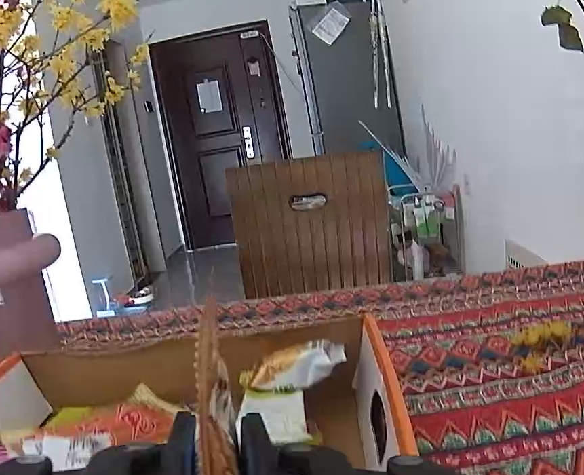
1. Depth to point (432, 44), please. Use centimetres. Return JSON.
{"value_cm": 201.1}
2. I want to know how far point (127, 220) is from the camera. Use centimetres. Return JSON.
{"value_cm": 361.4}
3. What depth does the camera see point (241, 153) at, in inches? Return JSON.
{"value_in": 188.9}
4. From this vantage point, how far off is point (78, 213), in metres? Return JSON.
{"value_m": 2.832}
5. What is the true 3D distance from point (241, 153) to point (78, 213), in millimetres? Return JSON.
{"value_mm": 2216}
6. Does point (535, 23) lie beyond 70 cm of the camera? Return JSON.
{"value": true}
